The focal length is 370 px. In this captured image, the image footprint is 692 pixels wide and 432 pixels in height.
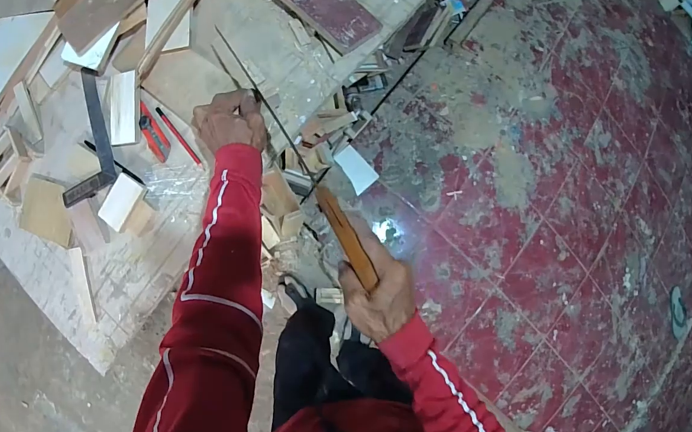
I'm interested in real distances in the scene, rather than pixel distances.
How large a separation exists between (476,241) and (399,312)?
90.8 cm

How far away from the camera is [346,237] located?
0.399m

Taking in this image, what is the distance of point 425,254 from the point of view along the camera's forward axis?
46.73 inches

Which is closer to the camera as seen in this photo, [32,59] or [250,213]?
[250,213]

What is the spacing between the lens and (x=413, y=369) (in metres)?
0.359

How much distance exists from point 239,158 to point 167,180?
19.9 centimetres

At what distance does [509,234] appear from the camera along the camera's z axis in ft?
3.962

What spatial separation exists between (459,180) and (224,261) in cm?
98.3

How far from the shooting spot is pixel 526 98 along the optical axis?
4.062 feet

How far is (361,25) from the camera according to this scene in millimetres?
543

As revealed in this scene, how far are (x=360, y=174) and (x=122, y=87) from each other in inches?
30.75

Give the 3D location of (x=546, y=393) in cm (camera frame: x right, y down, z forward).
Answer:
(83.3, 65.9, 120.5)

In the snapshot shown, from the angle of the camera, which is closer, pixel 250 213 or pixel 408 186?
pixel 250 213

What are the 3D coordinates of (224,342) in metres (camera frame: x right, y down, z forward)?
(-0.104, 0.109, 0.296)

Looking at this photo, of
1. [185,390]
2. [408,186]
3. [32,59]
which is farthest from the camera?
[408,186]

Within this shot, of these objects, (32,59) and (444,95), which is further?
(444,95)

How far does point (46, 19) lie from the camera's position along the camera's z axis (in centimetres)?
46.5

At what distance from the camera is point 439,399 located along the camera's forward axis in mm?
355

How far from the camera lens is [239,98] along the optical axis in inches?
18.58

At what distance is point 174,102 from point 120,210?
19.1 centimetres

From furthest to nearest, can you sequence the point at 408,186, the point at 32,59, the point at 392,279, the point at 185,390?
the point at 408,186
the point at 32,59
the point at 392,279
the point at 185,390

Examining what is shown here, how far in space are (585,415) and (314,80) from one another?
1682 mm

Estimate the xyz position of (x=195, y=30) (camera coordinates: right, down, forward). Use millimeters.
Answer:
(-243, -333, 553)
